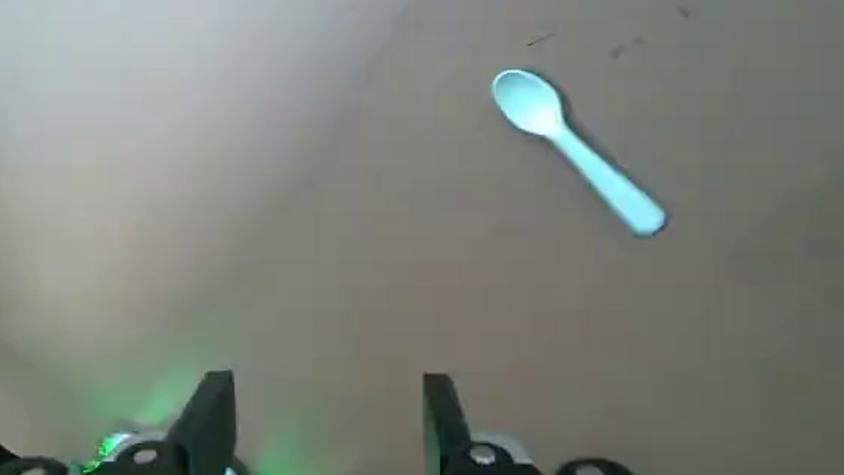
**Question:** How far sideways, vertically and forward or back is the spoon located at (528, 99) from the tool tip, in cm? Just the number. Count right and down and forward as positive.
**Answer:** (11.7, -8.8, 24.6)

